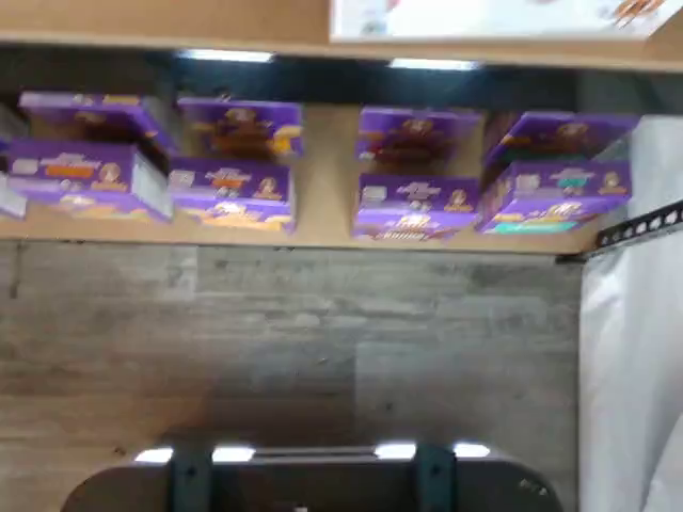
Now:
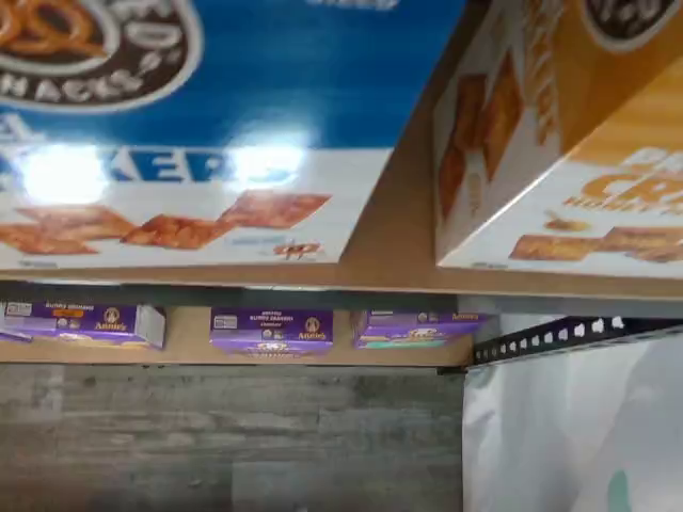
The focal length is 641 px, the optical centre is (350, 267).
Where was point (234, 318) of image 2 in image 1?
[383, 188]
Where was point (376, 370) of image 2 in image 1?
[493, 259]
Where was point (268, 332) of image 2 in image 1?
[415, 203]
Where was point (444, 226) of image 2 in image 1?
out of view
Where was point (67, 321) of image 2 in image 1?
[227, 190]
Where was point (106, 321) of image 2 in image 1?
[262, 190]
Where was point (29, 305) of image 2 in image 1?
[191, 175]
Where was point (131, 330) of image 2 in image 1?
[286, 199]
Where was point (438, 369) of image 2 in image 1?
[557, 258]
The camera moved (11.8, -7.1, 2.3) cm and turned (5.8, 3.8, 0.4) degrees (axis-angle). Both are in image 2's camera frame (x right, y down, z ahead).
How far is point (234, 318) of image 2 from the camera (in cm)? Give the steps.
Match in image 1: (383, 188)
Lens distortion: small
Corrected for the turn = (383, 188) rotated by (-5.8, -3.8, -0.4) degrees = (340, 253)
Shift in x = 340 − 234 = 106 px
Pixels from centre = 340 − 350 = -10 px
Depth = (focal length × move right − pixels from centre × move ahead) ÷ shift = (641 × 11.8 − (-10) × 2.3) ÷ 106 = (7563.8 − (-23)) ÷ 106 = 7586.8 ÷ 106 = 71.6 cm
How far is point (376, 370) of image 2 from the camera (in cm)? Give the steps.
Match in image 1: (493, 259)
Lens distortion: small
Corrected for the turn = (493, 259) rotated by (-5.8, -3.8, -0.4) degrees = (450, 323)
Shift in x = 450 − 376 = 74 px
Pixels from centre = 450 − 350 = 100 px
Depth = (focal length × move right − pixels from centre × move ahead) ÷ shift = (641 × 11.8 − 100 × 2.3) ÷ 74 = (7563.8 − 230) ÷ 74 = 7333.8 ÷ 74 = 99.1 cm
